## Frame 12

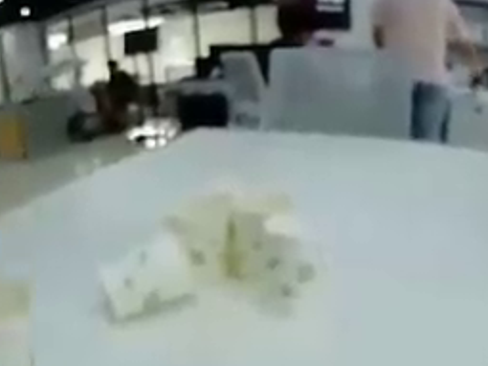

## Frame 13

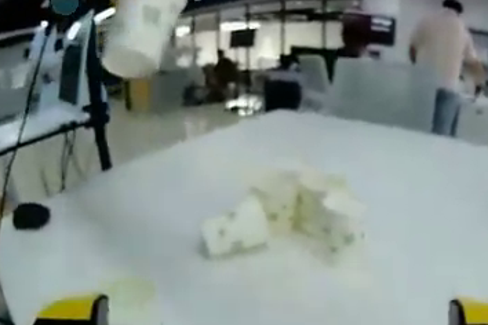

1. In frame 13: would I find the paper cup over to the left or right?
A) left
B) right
A
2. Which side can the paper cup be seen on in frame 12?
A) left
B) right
A
